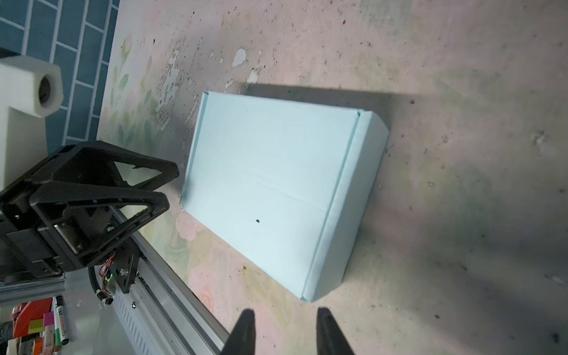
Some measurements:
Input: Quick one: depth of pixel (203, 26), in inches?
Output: 12.0 in
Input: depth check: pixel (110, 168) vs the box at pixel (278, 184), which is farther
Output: Pixel (110, 168)
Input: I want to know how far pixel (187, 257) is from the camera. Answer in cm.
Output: 27.7 cm
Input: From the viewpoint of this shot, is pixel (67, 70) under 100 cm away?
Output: Yes
